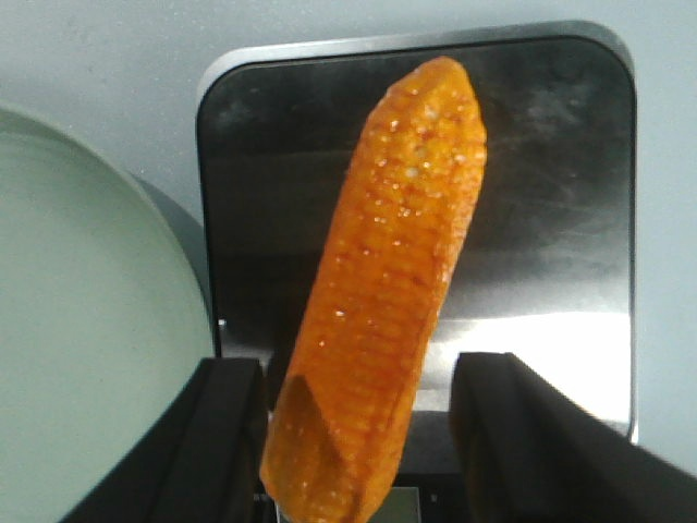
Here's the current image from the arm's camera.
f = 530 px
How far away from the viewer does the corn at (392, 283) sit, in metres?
Around 0.137 metres.
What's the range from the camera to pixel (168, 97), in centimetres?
Maybe 21.6 centimetres.
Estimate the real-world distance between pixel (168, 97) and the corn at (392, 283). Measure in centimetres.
Somewhere around 13.4 centimetres.
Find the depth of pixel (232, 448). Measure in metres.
Somewhere near 0.081 metres.
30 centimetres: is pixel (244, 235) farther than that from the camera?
Nope
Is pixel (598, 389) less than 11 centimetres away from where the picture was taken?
Nope
